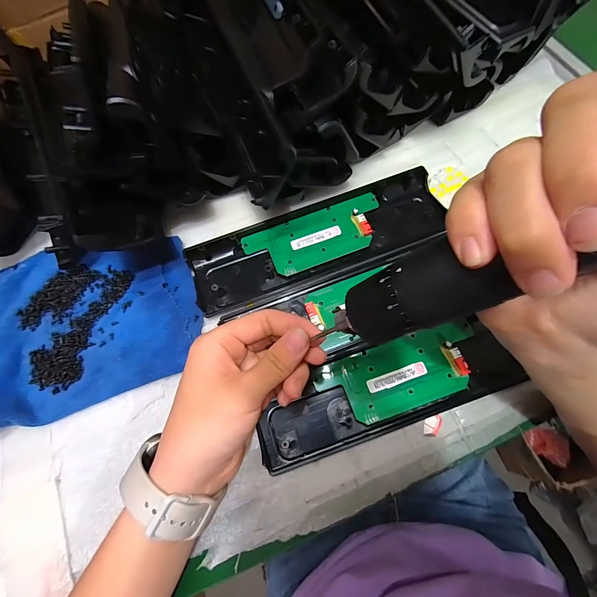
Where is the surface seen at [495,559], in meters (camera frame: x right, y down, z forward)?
(0.186, 0.246, 0.298)

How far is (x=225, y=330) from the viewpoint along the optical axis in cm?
19.9

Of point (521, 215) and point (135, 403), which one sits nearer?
point (521, 215)

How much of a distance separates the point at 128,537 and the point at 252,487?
0.089 m

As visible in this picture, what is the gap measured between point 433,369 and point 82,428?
0.296m

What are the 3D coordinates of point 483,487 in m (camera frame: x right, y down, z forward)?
(0.218, 0.222, 0.373)

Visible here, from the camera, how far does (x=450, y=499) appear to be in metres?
0.363

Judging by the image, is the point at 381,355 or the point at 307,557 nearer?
the point at 381,355

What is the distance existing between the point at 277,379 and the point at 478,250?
0.130 meters

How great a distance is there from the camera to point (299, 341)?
0.196m

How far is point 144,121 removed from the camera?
24.1 centimetres

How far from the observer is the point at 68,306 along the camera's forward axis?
0.302m

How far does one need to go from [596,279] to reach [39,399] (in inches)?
14.81

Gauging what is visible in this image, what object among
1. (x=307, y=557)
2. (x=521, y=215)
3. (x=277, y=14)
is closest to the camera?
(x=521, y=215)

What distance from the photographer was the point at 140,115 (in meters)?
0.237

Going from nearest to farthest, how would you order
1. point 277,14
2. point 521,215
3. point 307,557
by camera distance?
point 521,215, point 277,14, point 307,557

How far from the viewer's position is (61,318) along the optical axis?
0.979ft

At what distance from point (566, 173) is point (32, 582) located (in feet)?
1.273

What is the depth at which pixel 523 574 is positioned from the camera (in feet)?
0.963

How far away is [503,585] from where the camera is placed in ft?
0.804

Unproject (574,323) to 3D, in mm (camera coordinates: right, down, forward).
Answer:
(102, 9, 117)

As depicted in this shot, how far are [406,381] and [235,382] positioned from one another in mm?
142
